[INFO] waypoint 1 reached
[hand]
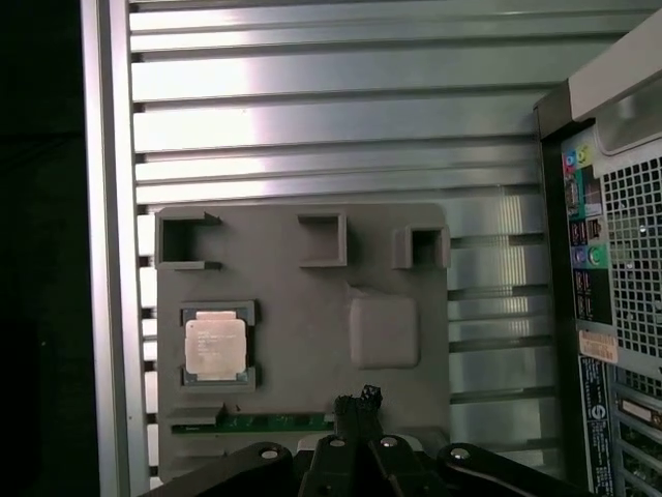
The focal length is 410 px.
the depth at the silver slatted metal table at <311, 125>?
31.8 centimetres

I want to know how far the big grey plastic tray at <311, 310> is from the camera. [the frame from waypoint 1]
30.8 centimetres

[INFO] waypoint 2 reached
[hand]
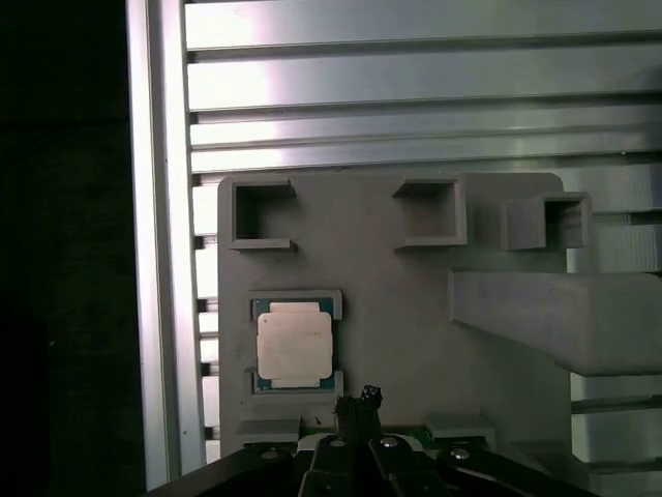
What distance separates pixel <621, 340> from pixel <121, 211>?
117.0 centimetres

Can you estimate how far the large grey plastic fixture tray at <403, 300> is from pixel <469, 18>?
18.8 centimetres

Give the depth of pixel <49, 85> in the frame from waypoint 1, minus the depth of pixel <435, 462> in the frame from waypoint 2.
103.3 centimetres

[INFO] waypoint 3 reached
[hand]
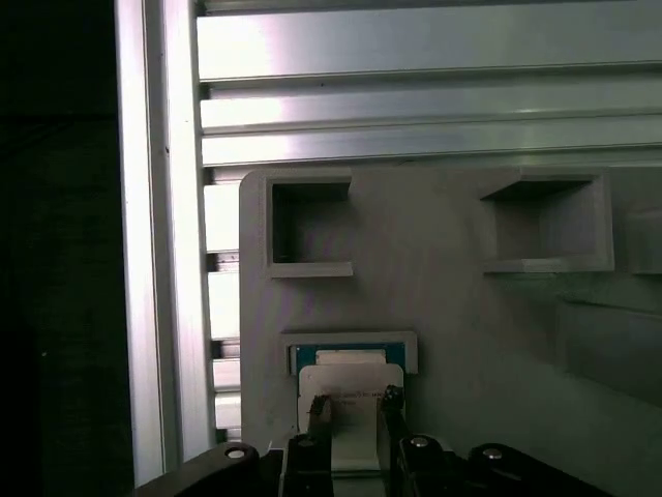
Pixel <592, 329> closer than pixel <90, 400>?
yes

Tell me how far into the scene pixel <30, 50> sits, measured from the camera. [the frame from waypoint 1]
114.5 centimetres

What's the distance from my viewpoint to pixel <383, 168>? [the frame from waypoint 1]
31.9 centimetres

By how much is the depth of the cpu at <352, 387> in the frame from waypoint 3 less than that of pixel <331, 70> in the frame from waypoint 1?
15.4 centimetres

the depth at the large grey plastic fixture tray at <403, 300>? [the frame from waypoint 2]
25.4 centimetres

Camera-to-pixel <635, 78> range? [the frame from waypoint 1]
21.2 centimetres

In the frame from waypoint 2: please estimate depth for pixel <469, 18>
26.6 centimetres

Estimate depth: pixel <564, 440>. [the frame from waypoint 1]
30.3 centimetres

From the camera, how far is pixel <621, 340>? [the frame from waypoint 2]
11.5 centimetres

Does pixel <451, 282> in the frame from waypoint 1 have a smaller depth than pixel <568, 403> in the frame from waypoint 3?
no

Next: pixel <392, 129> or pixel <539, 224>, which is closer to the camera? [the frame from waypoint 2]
pixel <539, 224>

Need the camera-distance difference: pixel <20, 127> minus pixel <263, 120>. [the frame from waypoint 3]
82.4 centimetres

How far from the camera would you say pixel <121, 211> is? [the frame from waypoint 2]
108.6 centimetres

